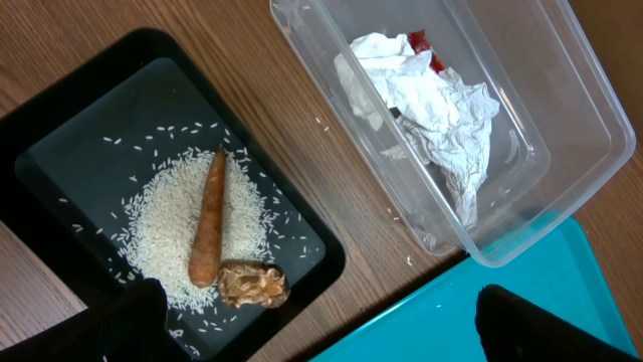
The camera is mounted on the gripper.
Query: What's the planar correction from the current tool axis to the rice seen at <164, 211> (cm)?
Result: left 14.5 cm, then down 8.4 cm
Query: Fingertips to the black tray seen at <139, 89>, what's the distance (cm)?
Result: about 28.5 cm
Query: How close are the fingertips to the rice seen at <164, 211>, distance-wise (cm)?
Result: about 25.0 cm
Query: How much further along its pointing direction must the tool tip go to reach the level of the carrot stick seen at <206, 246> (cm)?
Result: about 15.6 cm
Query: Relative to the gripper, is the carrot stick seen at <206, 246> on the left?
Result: yes
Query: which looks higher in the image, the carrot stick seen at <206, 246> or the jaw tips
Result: the carrot stick seen at <206, 246>
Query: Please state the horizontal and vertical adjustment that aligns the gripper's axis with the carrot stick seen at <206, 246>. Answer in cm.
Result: left 10.0 cm, then down 10.1 cm
